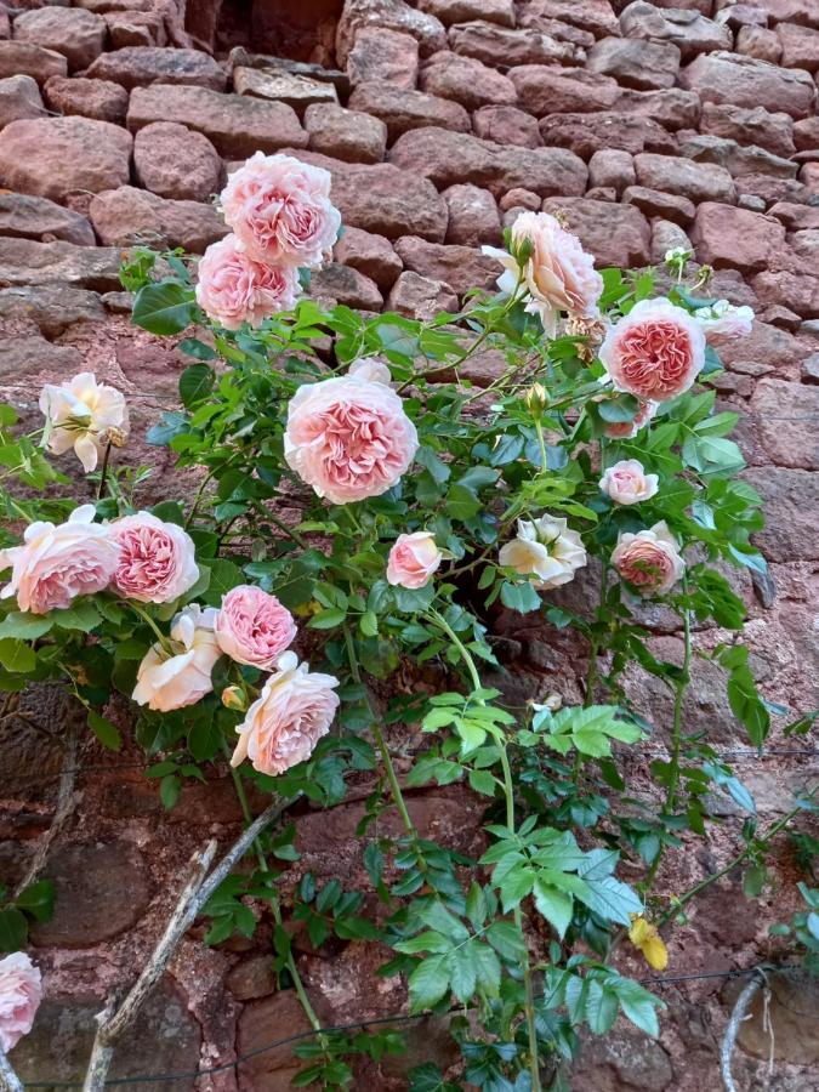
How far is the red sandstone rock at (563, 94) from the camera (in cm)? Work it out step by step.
Endpoints: (516, 93), (617, 85)
Real size ≈ 29.5 cm
Size in pixels = √((617 - 516)² + (93 - 85)²) = 101 px
Focal length ≈ 880 px
Distance from the camera = focal length × real size / size in pixels = 880 × 29.5 / 101 = 257.0 cm
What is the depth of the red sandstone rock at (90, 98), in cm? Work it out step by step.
Endpoints: (43, 90), (128, 105)
Real size ≈ 20.8 cm
Size in pixels = √((128 - 43)² + (105 - 90)²) = 86 px
Distance from the camera = focal length × real size / size in pixels = 880 × 20.8 / 86 = 212.8 cm
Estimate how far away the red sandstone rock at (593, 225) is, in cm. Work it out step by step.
Endpoints: (543, 210), (650, 226)
Real size ≈ 28.1 cm
Size in pixels = √((650 - 543)² + (226 - 210)²) = 108 px
Distance from the camera = focal length × real size / size in pixels = 880 × 28.1 / 108 = 229.0 cm
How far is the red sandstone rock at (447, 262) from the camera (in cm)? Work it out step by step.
Endpoints: (399, 239), (495, 289)
Real size ≈ 26.0 cm
Size in pixels = √((495 - 399)² + (289 - 239)²) = 108 px
Distance from the camera = focal length × real size / size in pixels = 880 × 26.0 / 108 = 211.9 cm
